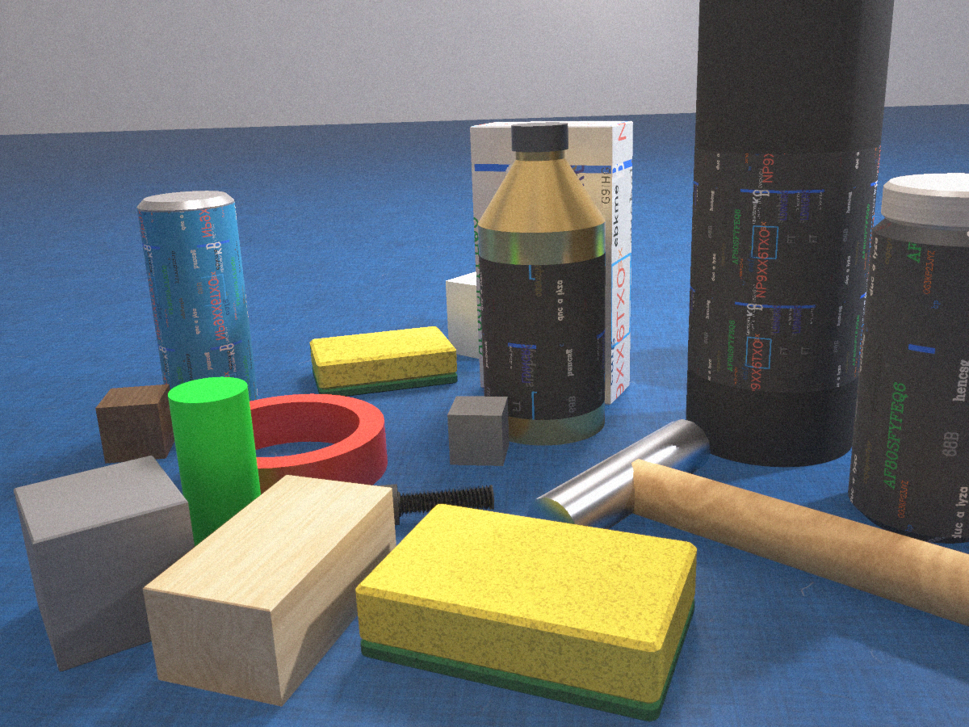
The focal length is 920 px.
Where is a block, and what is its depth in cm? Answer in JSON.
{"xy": [269, 588], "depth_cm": 30.5}
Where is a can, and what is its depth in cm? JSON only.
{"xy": [197, 287], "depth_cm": 51.3}
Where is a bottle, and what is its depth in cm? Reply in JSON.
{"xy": [543, 293], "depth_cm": 47.7}
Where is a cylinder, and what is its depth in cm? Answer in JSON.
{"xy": [214, 450], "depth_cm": 38.0}
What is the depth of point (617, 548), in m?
0.34
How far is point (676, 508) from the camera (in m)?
0.40
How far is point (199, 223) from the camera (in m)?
0.50
